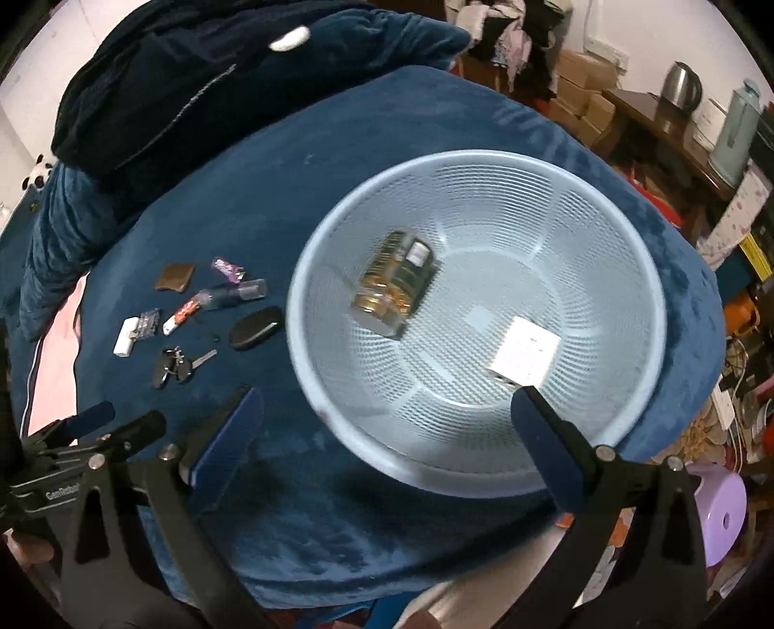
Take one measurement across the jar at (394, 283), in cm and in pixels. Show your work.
Real size ≈ 8.3 cm
Opposite edges: (368, 328), (420, 240)
Apparent size = √((420 − 368)² + (328 − 240)²) = 102 px
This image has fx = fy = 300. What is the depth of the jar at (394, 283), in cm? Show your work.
Distance from the camera = focal length × real size / apparent size = 300 × 8.3 / 102 = 24.4 cm
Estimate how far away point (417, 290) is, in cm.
23.9
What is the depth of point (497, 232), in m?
0.263
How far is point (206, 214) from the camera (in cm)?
45.2
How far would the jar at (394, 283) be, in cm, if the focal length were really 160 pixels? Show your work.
Distance from the camera = focal length × real size / apparent size = 160 × 8.3 / 102 = 13.0 cm
